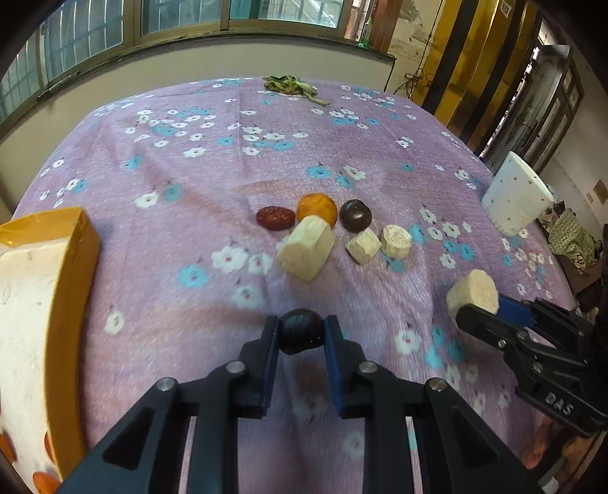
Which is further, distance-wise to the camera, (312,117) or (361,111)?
(361,111)

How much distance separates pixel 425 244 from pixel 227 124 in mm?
290

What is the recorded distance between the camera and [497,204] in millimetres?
237

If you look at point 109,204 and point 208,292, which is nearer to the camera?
point 208,292

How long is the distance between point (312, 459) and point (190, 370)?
90mm

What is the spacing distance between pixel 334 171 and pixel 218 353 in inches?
7.82

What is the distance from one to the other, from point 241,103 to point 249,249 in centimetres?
30.5

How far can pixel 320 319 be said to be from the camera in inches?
4.55

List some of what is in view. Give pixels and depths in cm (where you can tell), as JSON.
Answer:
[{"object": "yellow tray", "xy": [72, 274]}, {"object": "orange fruit", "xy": [317, 208], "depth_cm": 16.7}, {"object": "red date", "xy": [275, 217], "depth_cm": 17.3}, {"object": "dark round fruit", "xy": [301, 335], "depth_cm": 10.9}]

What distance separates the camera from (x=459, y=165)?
32.6 centimetres

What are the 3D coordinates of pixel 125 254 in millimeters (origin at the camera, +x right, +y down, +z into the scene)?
(-142, -6, 151)

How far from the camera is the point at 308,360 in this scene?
134mm

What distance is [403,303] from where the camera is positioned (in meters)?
0.163

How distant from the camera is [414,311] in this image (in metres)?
0.160

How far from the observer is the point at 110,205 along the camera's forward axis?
17.4 cm

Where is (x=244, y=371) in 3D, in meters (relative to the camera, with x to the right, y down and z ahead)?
(-0.020, 0.039, 0.075)

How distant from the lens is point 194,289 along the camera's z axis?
0.146 meters

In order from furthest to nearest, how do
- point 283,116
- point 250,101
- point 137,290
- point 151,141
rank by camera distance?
point 250,101
point 283,116
point 151,141
point 137,290
